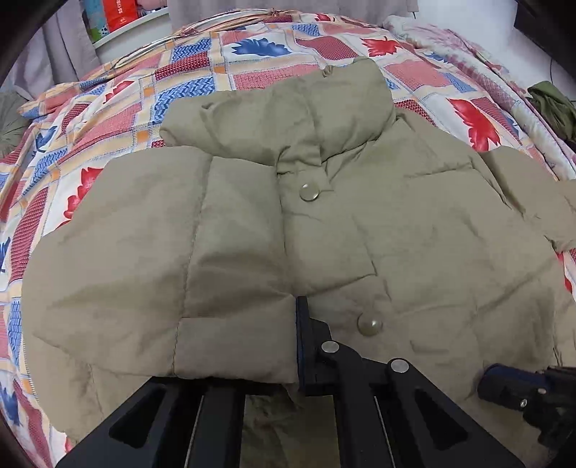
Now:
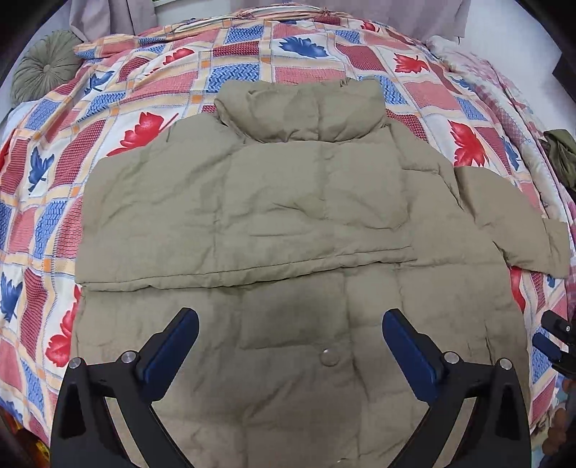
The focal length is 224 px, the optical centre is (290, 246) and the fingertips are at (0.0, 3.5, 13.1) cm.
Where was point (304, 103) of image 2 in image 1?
[285, 107]
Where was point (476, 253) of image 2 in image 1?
[534, 258]
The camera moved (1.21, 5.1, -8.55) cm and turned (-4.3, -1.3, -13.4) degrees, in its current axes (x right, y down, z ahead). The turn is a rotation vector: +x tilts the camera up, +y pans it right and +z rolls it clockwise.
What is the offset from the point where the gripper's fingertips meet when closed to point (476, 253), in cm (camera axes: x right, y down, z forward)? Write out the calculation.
Match in image 1: (534, 258)
Lens distortion: too large to triangulate
Estimated depth ≈ 19.7 cm
Right of the camera ≈ 22.1 cm
Down from the camera ≈ 0.8 cm
Offset = (right, down, depth) − fingertips = (22.1, 0.8, 19.7) − (0.0, 3.5, 13.1) = (22.1, -2.7, 6.6) cm
Between the fingers? no
